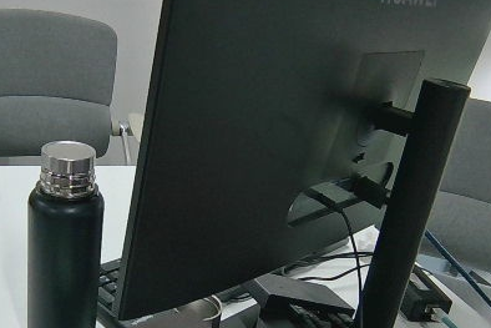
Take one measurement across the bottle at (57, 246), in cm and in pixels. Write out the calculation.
Physical size: about 6.7 cm
Opposite edges: (28, 246), (100, 246)
Apparent size = 100 - 28 = 72 px
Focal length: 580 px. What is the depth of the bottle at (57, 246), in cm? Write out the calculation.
Depth = focal length * physical size / apparent size = 580 * 6.7 / 72 = 54.0 cm
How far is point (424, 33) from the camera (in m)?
0.552
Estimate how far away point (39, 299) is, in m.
0.559
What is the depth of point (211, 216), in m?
0.462
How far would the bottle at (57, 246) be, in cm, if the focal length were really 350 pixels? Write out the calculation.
Depth = focal length * physical size / apparent size = 350 * 6.7 / 72 = 32.6 cm
